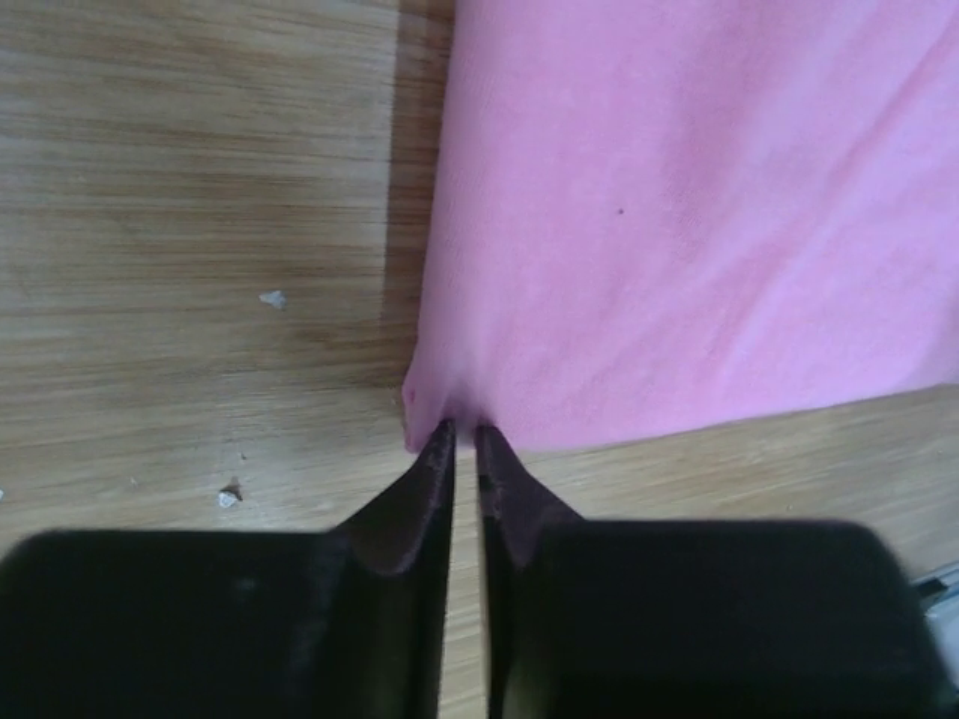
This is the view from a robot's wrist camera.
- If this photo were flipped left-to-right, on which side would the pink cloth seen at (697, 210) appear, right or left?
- left
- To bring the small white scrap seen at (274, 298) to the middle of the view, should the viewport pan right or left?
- left
